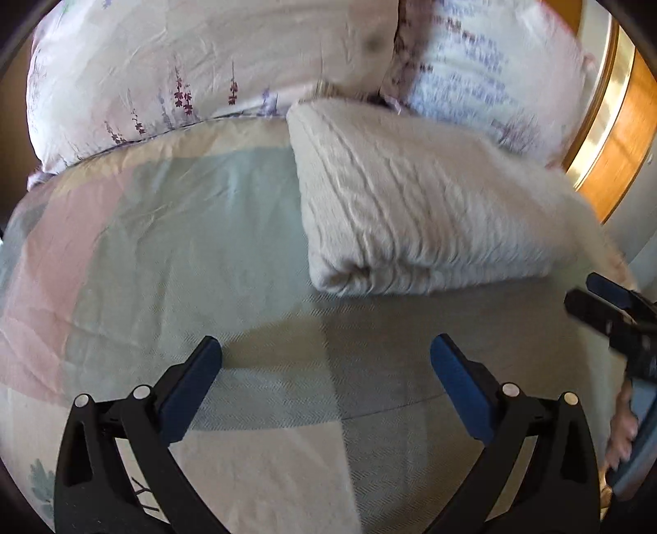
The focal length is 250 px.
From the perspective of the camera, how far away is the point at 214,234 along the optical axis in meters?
0.156

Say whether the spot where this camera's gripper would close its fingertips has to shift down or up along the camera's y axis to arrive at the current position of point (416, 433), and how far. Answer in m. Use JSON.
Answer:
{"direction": "down", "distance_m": 0.047}

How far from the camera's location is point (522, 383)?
131mm

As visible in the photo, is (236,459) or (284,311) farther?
(284,311)

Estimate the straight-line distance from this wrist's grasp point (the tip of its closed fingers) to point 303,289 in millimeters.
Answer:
34

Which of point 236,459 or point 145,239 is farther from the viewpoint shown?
point 145,239

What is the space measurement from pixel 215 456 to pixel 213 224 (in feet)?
0.467

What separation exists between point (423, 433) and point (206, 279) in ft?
0.497

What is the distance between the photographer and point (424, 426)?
0.112 metres

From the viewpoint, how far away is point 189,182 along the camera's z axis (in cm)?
17.9

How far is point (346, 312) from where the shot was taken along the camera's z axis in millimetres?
141

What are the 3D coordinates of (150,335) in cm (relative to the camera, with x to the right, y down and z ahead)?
(-10.1, 3.3, 12.0)

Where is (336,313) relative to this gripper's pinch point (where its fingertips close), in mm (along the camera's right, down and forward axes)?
(7, -16, 10)

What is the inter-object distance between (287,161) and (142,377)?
7.56 inches

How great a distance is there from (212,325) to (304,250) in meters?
0.071

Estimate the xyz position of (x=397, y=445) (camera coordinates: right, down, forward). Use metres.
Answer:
(0.038, 0.085, 0.106)

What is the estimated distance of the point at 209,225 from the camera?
16.0 cm

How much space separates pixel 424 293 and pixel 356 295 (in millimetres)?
46

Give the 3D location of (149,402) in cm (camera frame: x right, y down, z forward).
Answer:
(-5.8, 4.1, 6.2)

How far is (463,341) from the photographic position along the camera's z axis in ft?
0.465

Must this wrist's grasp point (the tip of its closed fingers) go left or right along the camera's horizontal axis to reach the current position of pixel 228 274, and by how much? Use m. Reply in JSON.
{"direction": "left", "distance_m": 0.057}

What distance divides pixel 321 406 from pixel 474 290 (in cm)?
13.2

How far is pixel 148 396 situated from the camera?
63mm

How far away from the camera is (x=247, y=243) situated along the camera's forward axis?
15.6 centimetres

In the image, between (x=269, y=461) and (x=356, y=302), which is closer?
(x=269, y=461)
